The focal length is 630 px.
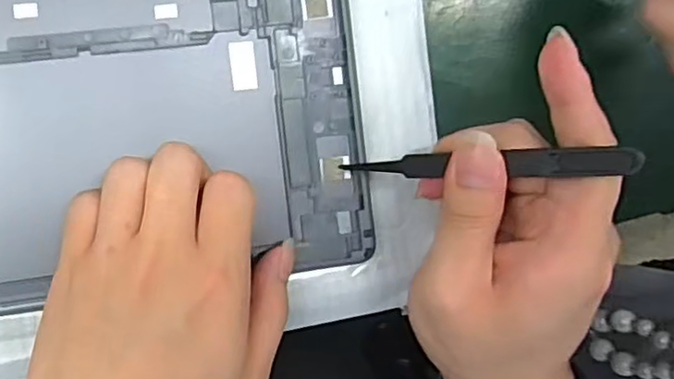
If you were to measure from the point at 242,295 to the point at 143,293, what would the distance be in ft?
0.118

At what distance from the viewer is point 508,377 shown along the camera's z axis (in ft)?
0.855

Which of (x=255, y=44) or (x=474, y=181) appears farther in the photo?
(x=255, y=44)

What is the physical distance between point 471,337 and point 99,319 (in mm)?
135

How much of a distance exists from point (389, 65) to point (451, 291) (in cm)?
10.7

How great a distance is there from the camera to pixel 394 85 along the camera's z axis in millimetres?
295

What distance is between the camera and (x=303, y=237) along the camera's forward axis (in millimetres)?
283

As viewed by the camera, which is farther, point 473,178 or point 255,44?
point 255,44

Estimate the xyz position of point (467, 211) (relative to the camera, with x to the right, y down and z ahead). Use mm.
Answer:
(45, 7, 242)

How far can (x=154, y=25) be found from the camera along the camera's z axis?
257 mm

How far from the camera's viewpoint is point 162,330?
0.696 feet

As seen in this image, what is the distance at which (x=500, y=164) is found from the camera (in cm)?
23.8

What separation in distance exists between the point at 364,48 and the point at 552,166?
9.8cm

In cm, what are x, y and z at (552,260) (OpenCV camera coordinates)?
(6.9, 2.3, 23.1)

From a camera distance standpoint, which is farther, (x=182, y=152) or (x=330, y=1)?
(x=330, y=1)

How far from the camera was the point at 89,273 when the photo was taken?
219 mm

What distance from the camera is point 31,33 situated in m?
0.240

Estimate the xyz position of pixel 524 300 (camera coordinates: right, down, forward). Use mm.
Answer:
(61, 37, 235)

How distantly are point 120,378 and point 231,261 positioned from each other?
0.055m

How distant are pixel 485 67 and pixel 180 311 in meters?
0.186

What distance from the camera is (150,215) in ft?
0.734

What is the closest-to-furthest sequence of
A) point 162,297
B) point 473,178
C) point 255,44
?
1. point 162,297
2. point 473,178
3. point 255,44

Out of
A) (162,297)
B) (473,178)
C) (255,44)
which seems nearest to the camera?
(162,297)
